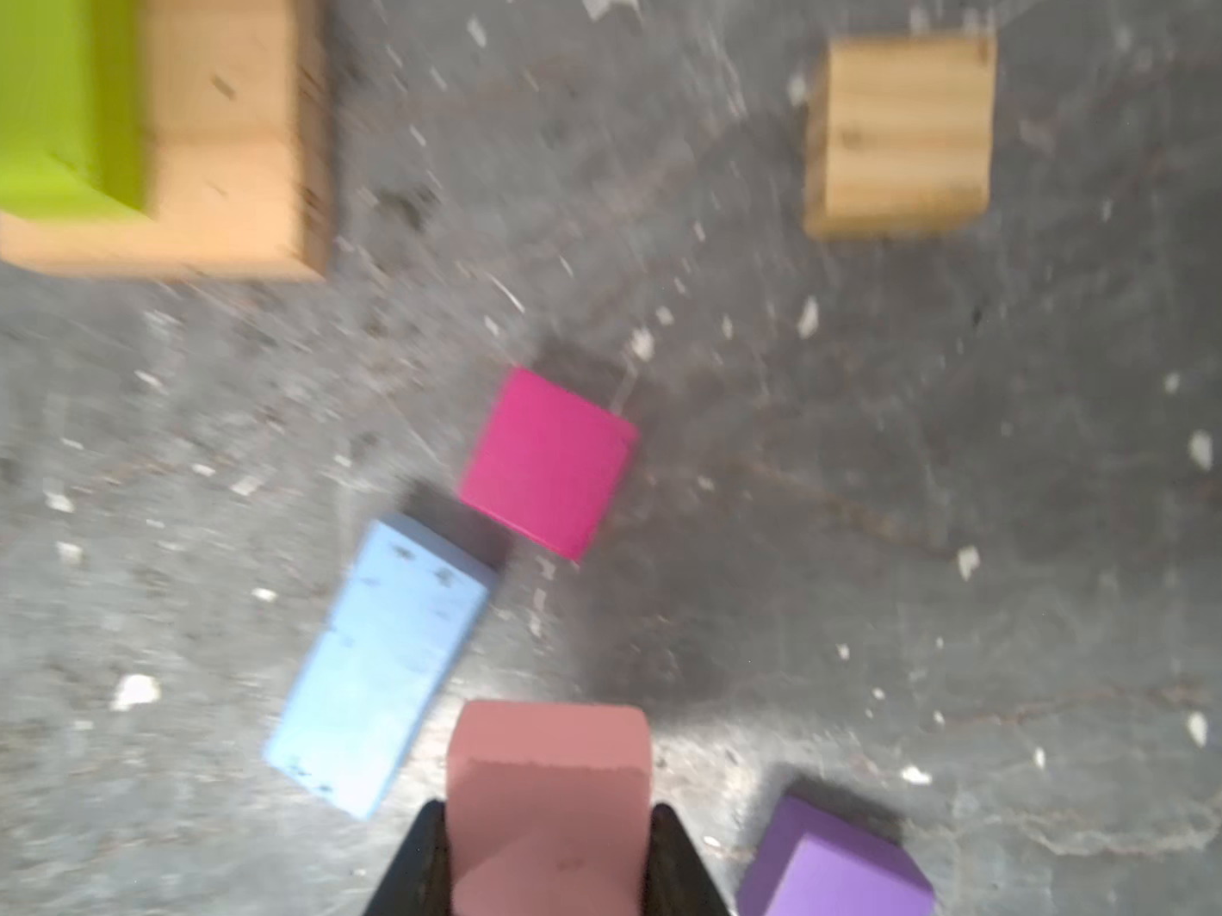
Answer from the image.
(1) Please say whether the magenta cube seen at (547, 465) is too wide for gripper fingers that open to 2cm.
a: Yes
b: No
Solution: a
(2) Taking the light blue bar as the fixed target, in which direction, right or left, must the purple cube seen at (834, 912) travel within the frame?
a: left
b: right
Solution: a
(3) If the pink block seen at (547, 875) is the reference, is the purple cube seen at (834, 912) closer to the camera or farther away?
a: farther
b: closer
Solution: a
(4) Compared with the tan cube seen at (902, 133), which side is the pink block seen at (547, 875) on in the image, left or right?
a: left
b: right
Solution: a
(5) To bring the magenta cube seen at (547, 465) to the purple cube seen at (834, 912), should the robot move it toward the left or the right side of the image?
a: right
b: left
Solution: a
(6) Regarding the picture, is the tan cube seen at (902, 133) down or up from the light blue bar?
a: down
b: up
Solution: b
(7) What vertical direction in the picture is the light blue bar from the purple cube seen at (834, 912), up or down?
a: up
b: down
Solution: a
